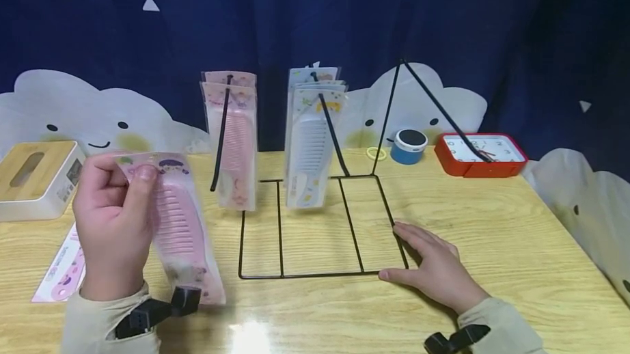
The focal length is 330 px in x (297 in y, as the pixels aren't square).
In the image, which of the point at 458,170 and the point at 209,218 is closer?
the point at 209,218

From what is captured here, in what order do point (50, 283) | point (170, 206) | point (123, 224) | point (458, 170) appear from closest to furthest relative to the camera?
point (123, 224)
point (170, 206)
point (50, 283)
point (458, 170)

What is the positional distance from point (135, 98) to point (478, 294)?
0.62 meters

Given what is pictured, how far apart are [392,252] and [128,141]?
54.4 cm

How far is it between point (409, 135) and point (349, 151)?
12.4 cm

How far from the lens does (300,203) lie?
1.785 ft

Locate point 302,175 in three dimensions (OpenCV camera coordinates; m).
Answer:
(-0.019, -0.002, 0.487)

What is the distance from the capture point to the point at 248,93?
0.38 m

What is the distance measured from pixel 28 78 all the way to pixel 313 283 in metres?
0.58

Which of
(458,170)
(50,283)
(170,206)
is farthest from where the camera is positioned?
(458,170)

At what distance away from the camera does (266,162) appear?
25.84 inches

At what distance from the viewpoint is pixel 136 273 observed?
0.976 feet

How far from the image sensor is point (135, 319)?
0.954ft

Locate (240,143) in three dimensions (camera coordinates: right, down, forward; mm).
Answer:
(-101, -50, 432)

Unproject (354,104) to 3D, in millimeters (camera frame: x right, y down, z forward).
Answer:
(74, -151, 613)

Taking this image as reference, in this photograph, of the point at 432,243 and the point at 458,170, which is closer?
the point at 432,243

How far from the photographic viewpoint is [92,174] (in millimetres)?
259

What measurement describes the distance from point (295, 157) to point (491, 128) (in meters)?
0.49

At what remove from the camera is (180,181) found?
0.29m

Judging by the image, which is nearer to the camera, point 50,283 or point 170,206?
point 170,206

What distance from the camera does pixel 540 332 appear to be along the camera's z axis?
0.47 metres

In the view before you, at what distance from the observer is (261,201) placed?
0.59m

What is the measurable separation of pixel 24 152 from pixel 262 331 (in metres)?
0.56
